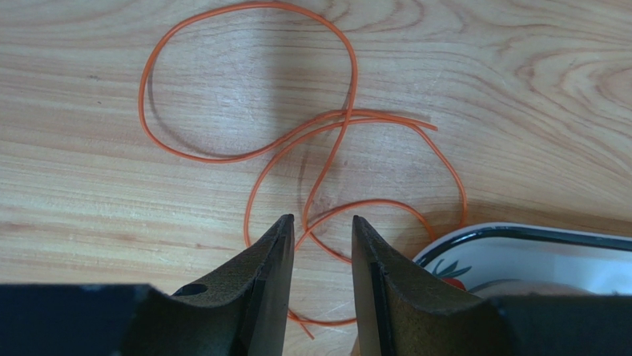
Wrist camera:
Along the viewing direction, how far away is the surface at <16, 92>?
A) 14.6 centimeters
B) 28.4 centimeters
A)
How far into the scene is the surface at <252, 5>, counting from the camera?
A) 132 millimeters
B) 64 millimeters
A)
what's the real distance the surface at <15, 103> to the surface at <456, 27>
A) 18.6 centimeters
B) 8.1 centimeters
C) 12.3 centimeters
A)
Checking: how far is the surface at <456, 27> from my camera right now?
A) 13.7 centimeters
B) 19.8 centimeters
A)
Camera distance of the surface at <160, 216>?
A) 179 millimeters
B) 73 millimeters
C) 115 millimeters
A)
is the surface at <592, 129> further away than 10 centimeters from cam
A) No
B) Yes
B)
